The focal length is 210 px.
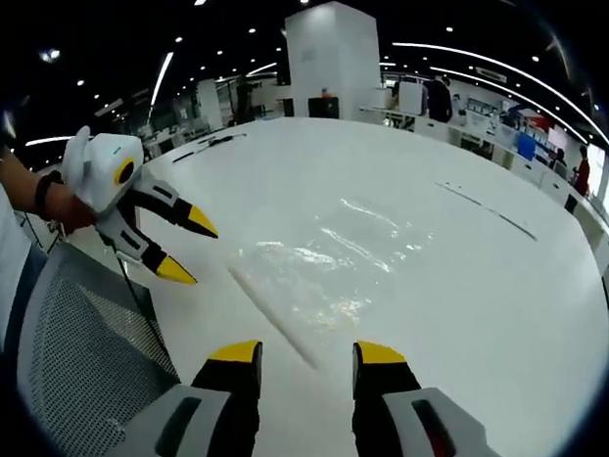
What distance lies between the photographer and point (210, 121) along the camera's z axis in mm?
4731

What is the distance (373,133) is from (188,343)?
3.295 feet

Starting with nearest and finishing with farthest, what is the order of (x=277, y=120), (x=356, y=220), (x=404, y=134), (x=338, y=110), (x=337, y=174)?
(x=356, y=220), (x=337, y=174), (x=404, y=134), (x=277, y=120), (x=338, y=110)

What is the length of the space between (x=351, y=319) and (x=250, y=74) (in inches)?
256.81

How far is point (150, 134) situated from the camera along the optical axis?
154.26 inches

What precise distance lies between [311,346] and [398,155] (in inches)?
24.68

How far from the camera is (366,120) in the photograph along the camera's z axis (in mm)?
2447

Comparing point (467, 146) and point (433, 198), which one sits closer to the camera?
point (433, 198)

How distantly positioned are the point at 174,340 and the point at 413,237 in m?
0.34

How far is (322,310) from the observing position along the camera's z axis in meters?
0.20

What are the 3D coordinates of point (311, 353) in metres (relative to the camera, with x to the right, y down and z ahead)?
(0.007, 0.114, 0.163)

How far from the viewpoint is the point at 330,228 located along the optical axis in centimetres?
30.8

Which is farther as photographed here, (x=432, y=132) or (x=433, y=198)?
(x=432, y=132)

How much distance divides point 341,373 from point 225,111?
625.0cm

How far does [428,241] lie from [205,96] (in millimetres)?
6273

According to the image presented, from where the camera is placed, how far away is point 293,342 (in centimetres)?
17.4

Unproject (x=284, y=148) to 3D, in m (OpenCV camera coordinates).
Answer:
(-0.072, -0.291, 0.704)

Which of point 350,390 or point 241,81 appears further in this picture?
point 241,81

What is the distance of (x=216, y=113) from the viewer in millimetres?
4731

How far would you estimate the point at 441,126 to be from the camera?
1665 mm

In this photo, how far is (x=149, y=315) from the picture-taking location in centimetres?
19.9

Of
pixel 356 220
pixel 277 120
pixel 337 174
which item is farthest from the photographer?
pixel 277 120

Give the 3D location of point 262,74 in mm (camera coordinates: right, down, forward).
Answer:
(-1179, -4405, 4587)
